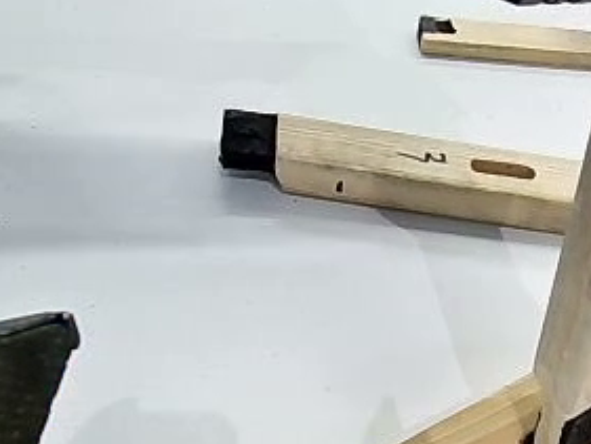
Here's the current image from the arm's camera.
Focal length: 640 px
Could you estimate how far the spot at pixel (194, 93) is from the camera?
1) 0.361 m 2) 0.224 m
1

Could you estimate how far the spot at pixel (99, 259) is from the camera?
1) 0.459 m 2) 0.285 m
2

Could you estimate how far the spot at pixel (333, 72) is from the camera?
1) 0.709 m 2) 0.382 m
2

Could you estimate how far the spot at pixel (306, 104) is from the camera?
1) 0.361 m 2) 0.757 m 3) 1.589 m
1

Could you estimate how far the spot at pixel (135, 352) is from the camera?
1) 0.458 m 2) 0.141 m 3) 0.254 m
3

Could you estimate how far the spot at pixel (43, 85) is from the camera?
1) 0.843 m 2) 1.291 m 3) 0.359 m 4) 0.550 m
3

